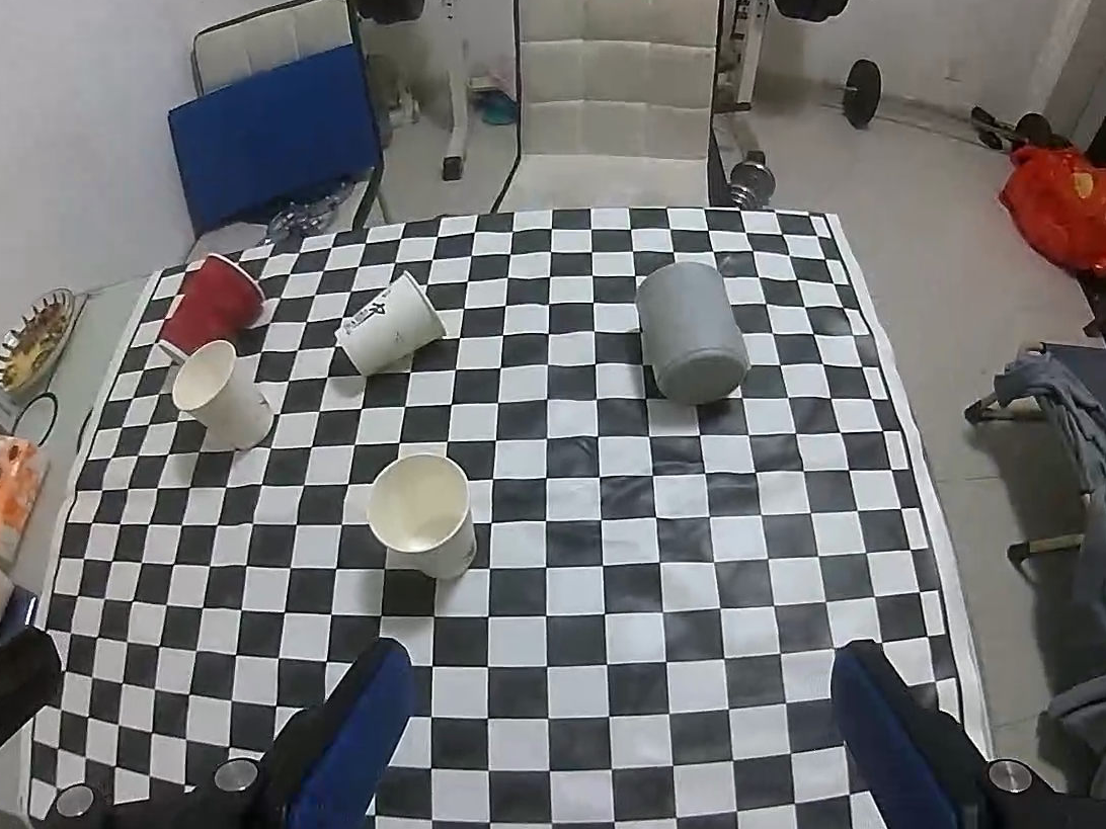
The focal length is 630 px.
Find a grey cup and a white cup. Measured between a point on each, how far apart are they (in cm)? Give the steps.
Grey cup: at (695, 351), depth: about 56.1 cm
White cup: at (419, 516), depth: about 51.8 cm
Gap across the image: about 28.1 cm
Depth gap = 56.1 - 51.8 = 4.3 cm
Straight-line distance = sqrt(gap across the image^2 + depth gap^2) = sqrt(28.1^2 + 4.3^2) = 28.4 cm
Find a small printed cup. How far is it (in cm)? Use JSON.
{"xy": [397, 324], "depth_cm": 59.1}
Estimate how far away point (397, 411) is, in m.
0.583
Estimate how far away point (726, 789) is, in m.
0.437
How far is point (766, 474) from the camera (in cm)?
57.3
